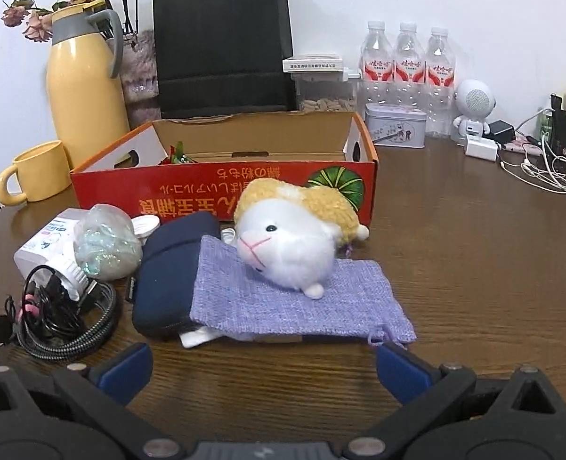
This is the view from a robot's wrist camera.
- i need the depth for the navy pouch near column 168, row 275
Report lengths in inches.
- I'd say 9.1 in.
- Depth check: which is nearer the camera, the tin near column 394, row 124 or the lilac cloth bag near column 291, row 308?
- The lilac cloth bag is closer.
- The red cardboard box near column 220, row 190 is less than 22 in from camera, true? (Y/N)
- Y
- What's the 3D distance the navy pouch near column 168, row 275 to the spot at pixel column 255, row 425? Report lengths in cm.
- Around 11.6 cm.
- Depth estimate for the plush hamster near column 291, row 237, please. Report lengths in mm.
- Its depth is about 205 mm.
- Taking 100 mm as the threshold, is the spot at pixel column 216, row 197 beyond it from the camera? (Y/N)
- Y
